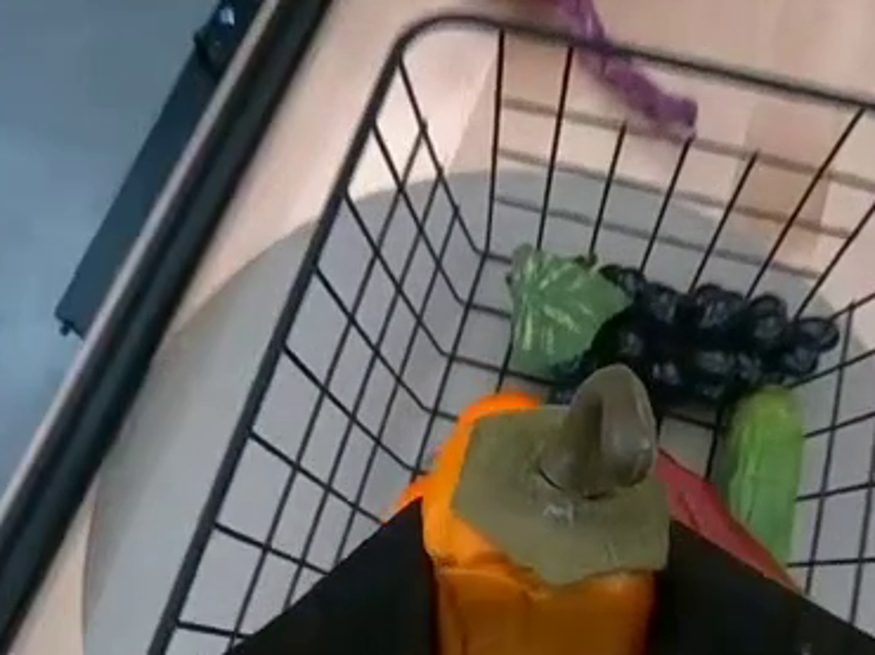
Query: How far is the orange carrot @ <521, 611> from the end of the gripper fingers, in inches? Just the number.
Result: 1.0
